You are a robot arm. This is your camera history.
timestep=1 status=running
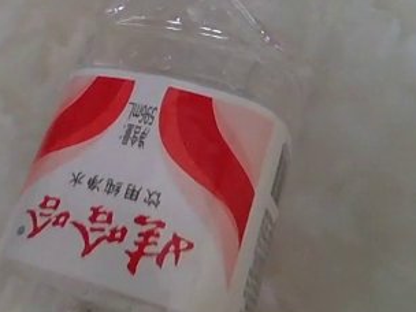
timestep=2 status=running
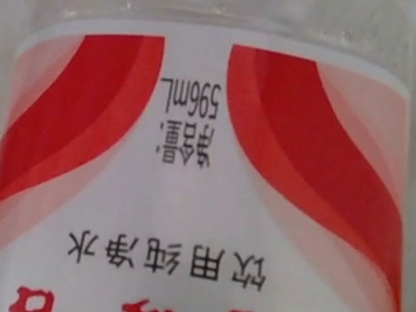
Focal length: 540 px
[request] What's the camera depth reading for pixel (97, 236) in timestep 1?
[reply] It's about 10.8 centimeters away.
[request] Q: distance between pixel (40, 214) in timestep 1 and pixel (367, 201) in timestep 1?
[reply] Best guess: 10.5 centimeters.
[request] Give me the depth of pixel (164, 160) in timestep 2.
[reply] It's roughly 5.7 centimeters from the lens.
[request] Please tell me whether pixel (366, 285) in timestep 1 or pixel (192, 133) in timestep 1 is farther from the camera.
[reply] Pixel (366, 285) in timestep 1 is farther.
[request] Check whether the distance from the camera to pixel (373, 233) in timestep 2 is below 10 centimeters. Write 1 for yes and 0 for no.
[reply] 1
